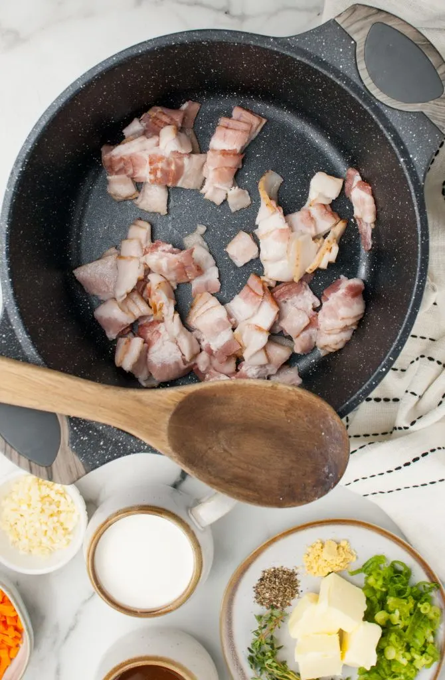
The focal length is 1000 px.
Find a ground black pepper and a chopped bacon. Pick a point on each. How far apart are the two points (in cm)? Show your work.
Ground black pepper: pixel (277, 588), depth ≈ 70.5 cm
Chopped bacon: pixel (280, 236), depth ≈ 67.2 cm
Gap in the image plane ≈ 24.5 cm
Depth gap = 70.5 − 67.2 = 3.3 cm
Straight-line distance = √(gap in the image plane² + depth gap²) = √(24.5² + 3.3²) = 24.7 cm
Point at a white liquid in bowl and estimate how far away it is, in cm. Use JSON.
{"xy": [144, 562], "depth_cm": 68.6}
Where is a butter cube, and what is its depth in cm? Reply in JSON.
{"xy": [341, 601], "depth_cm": 68.4}
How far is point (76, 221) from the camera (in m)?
0.701
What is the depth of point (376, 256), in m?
0.690
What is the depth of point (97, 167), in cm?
69.8
